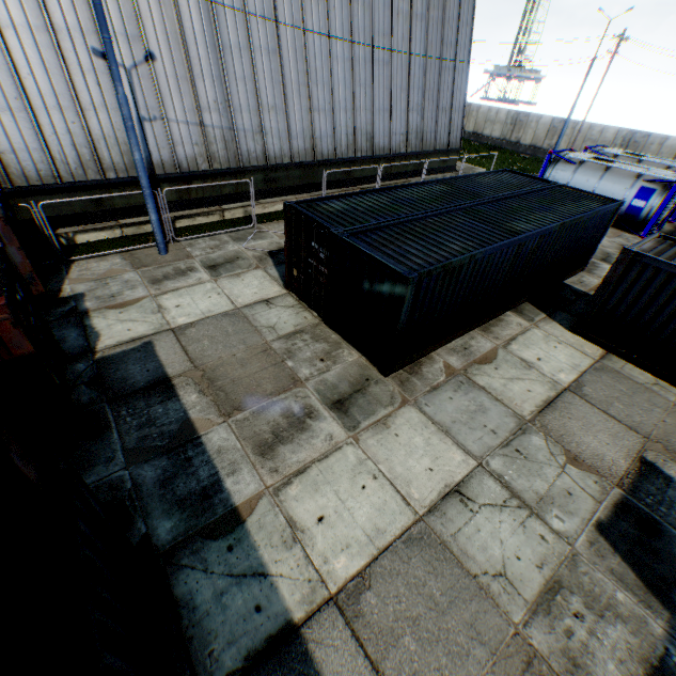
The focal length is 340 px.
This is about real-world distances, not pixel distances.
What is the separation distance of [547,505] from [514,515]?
0.78m

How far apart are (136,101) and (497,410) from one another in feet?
55.6

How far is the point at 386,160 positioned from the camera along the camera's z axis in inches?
855

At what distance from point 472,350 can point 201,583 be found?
28.3 feet

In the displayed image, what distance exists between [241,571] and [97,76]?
16.7 meters

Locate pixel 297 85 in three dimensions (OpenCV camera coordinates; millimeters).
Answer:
(-2014, -12387, 16811)

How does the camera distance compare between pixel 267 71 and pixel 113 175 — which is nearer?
pixel 113 175

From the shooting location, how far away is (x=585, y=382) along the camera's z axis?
31.4ft

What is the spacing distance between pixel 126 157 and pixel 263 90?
22.8 feet

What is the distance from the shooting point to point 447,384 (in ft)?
29.8

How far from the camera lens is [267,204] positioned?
57.6 ft

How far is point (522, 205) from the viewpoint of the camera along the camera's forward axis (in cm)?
1225

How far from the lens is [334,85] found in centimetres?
1796

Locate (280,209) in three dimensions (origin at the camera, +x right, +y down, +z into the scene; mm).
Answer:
(-3084, -6808, 18159)

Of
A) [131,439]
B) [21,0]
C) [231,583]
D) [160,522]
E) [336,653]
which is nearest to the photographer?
[336,653]

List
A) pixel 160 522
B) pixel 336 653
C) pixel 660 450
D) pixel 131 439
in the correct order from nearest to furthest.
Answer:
pixel 336 653 → pixel 160 522 → pixel 131 439 → pixel 660 450

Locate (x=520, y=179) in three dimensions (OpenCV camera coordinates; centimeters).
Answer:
(812, -704, 1526)

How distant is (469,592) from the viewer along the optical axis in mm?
5503

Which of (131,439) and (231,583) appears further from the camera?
(131,439)

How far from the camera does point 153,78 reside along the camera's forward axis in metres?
13.4

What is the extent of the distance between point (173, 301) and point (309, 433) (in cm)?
665

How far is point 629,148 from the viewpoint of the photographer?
30628 millimetres

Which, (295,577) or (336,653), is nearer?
(336,653)
